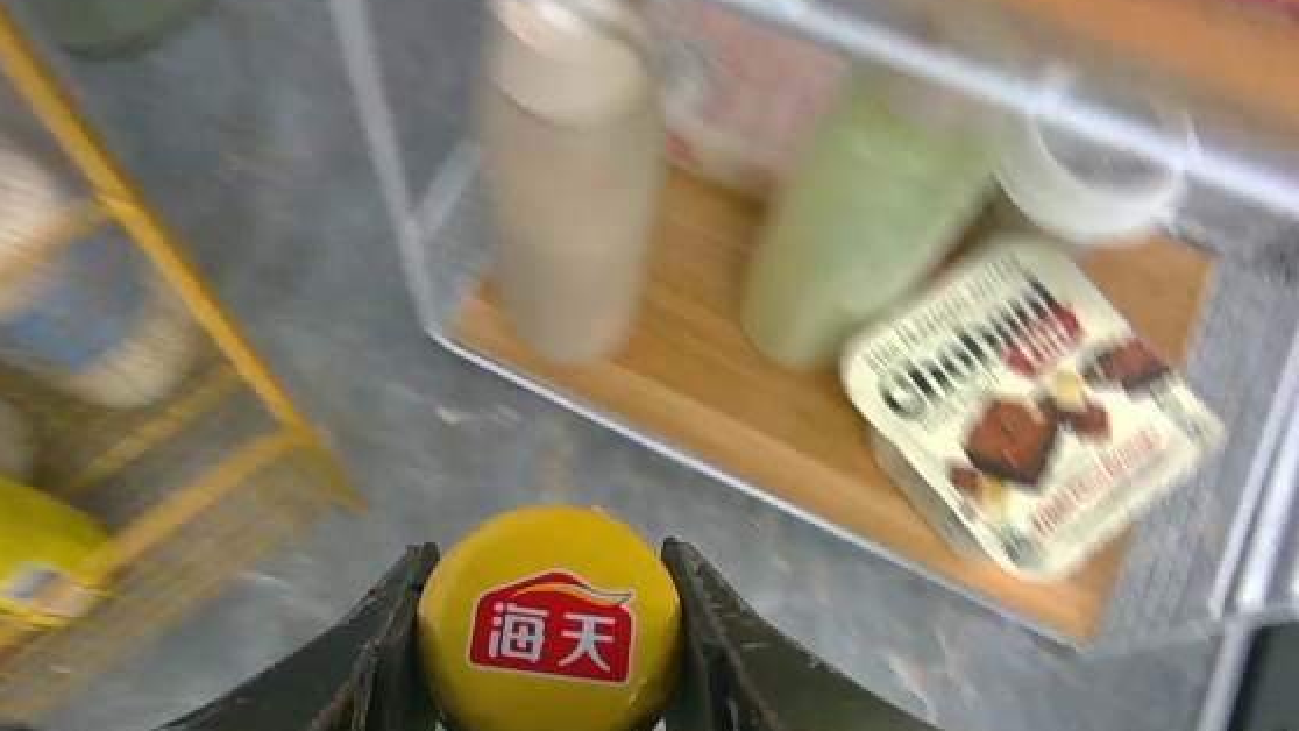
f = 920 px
Q: Once the picture is given a quarter turn to the left, is the Chobani yogurt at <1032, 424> positioned higher or lower than the bottle at <571, 117>?
A: higher
Q: Suppose a calibration error shifted a marker from the bottle at <571, 117> to the Chobani yogurt. In which direction is the shift, right or left?
A: right
